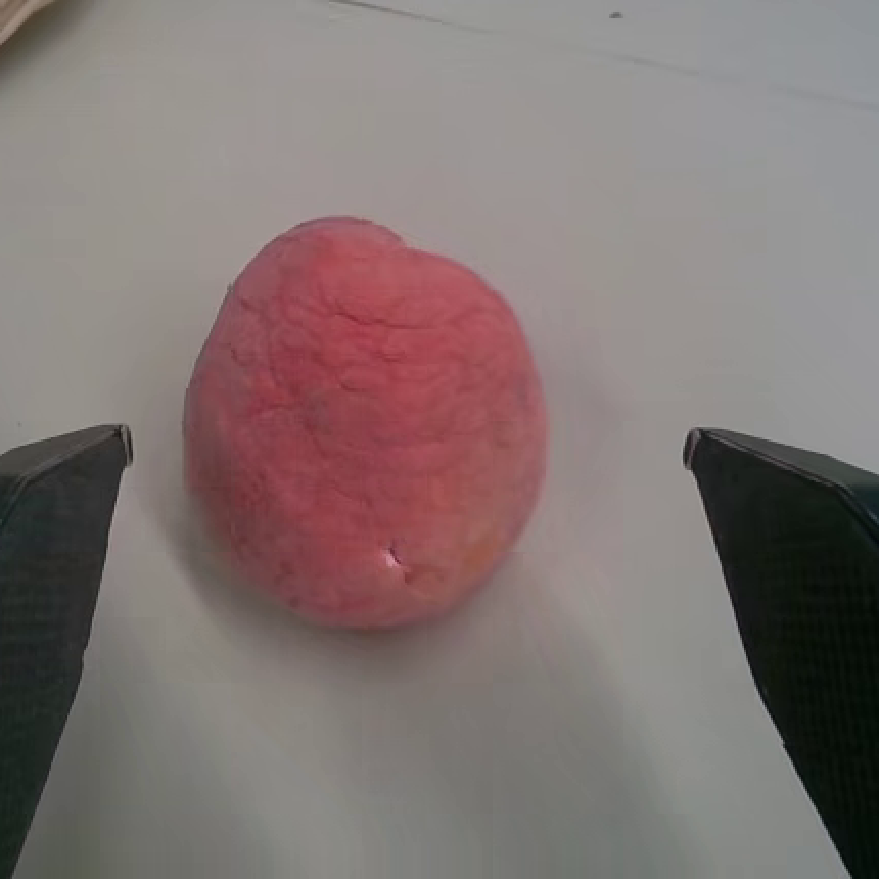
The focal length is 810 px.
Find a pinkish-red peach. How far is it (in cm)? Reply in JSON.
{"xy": [368, 428], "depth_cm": 11.8}
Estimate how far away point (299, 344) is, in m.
0.12
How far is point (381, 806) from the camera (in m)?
0.13
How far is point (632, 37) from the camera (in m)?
0.27
